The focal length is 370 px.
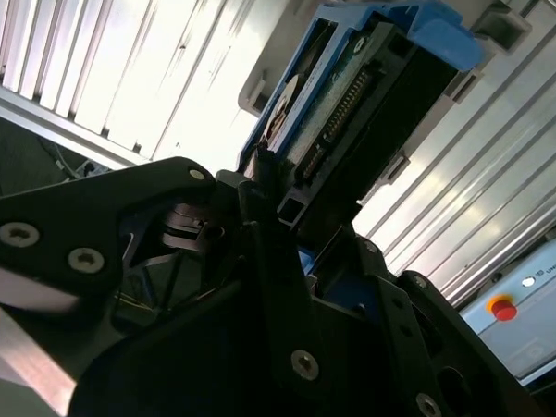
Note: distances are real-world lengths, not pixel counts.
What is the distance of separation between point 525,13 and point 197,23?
1.074 ft

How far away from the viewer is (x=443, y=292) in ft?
1.846

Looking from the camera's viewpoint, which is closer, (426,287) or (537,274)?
(426,287)

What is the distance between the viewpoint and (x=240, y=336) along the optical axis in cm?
7.5

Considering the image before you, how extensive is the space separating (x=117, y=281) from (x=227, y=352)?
0.082 ft

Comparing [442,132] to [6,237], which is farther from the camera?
[442,132]

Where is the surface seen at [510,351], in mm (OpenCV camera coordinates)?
(370, 228, 586)

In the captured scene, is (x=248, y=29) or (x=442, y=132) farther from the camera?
(x=442, y=132)

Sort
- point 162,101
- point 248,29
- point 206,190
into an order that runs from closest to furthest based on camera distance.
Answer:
point 206,190 → point 248,29 → point 162,101

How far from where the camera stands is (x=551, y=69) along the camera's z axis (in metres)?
0.393

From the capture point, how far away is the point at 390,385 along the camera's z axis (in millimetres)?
77

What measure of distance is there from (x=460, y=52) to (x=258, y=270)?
0.079 meters

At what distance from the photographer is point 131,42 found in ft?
1.228

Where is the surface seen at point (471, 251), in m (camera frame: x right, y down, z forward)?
(0.273, 0.060, 0.521)

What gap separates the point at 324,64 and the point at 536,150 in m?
0.408

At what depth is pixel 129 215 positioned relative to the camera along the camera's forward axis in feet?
0.285

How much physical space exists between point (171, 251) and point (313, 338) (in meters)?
0.055

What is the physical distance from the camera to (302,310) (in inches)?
3.12

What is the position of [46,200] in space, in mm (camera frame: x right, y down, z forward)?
(-49, -2, 77)

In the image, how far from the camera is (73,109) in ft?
1.354

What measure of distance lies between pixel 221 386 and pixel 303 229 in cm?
7.3

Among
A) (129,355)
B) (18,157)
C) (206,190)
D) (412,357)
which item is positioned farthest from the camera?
(18,157)

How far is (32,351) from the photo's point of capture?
6.3 cm
